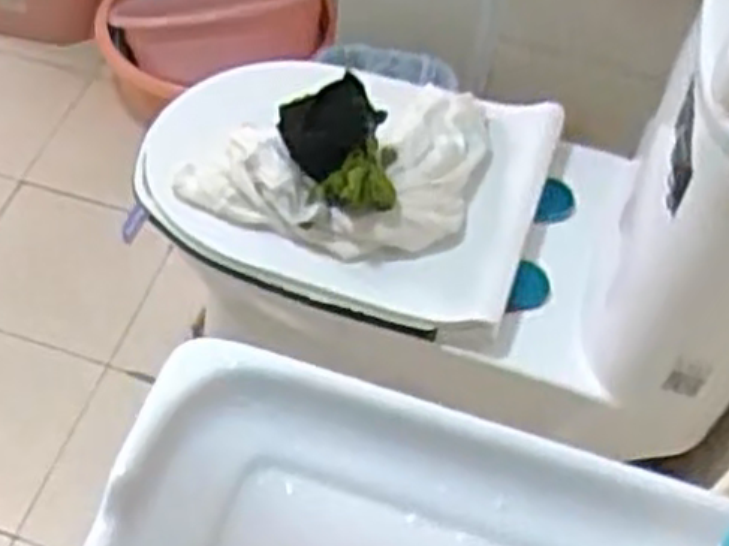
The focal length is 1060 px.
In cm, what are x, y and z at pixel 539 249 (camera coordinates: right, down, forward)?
(19.7, -2.6, 128.2)

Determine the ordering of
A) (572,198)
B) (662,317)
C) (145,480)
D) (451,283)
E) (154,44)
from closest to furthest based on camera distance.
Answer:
(145,480) → (662,317) → (451,283) → (572,198) → (154,44)

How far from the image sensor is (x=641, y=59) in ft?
5.896

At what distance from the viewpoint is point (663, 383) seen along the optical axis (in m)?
1.095

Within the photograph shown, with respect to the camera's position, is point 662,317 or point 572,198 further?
point 572,198

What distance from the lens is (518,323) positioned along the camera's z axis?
1.195 metres

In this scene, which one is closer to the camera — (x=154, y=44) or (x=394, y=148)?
(x=394, y=148)

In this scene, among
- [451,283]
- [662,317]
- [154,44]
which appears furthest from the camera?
[154,44]

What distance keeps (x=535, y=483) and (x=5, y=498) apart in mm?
960

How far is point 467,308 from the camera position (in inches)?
47.35

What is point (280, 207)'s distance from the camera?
1.175m

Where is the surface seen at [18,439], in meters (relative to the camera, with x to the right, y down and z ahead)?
(-0.502, 0.243, 1.488)

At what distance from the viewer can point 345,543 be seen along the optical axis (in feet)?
2.202

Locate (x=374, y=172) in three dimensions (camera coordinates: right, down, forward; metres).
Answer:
(0.009, -0.107, 1.165)

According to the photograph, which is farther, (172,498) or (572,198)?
(572,198)

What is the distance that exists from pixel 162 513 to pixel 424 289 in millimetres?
604

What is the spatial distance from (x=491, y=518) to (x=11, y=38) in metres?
1.735

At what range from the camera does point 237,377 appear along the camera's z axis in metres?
0.695

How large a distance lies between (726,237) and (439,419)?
0.376 metres

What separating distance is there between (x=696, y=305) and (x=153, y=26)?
1031 millimetres

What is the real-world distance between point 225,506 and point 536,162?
786 mm

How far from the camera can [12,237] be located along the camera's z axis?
176.4 centimetres

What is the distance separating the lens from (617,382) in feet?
3.727
